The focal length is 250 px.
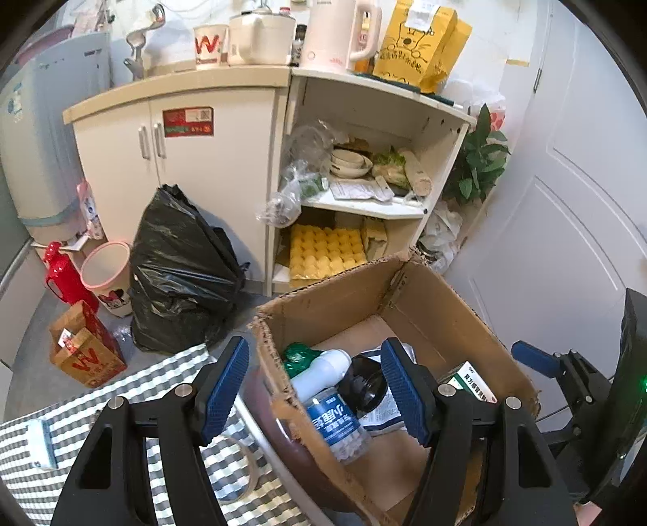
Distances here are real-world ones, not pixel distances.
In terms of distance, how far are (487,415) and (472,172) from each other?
0.82 meters

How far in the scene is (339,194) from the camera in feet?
2.35

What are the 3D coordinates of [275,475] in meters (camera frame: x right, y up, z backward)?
(-0.040, -0.202, -0.194)

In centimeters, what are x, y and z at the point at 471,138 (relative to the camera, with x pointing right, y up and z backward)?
(51.5, 45.7, -60.2)

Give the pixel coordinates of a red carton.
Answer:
[87,352]

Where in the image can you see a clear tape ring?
[239,465]

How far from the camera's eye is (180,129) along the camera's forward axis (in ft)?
1.59

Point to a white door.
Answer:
(566,242)

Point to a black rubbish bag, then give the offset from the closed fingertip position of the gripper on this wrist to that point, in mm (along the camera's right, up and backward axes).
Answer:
(182, 275), offset (-376, 40, -513)

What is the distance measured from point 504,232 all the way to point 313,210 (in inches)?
31.86

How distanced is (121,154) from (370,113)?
0.88 meters

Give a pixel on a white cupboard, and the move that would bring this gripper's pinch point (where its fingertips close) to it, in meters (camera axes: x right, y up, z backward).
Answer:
(210, 161), offset (-0.269, 0.338, -0.433)

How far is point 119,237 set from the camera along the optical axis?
0.74 meters

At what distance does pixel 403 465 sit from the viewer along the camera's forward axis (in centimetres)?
25.3

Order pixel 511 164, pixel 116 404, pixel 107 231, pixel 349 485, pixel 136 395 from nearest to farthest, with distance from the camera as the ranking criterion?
pixel 116 404 < pixel 349 485 < pixel 136 395 < pixel 511 164 < pixel 107 231

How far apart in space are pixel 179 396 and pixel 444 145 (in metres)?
0.84

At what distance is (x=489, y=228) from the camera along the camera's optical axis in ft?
2.68

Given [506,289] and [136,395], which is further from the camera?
[506,289]

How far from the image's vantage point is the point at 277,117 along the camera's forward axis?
1.626 feet

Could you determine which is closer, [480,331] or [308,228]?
[480,331]

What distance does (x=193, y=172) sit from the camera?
58.2 centimetres

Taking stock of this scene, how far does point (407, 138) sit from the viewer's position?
0.85 m

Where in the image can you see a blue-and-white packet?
[41, 443]
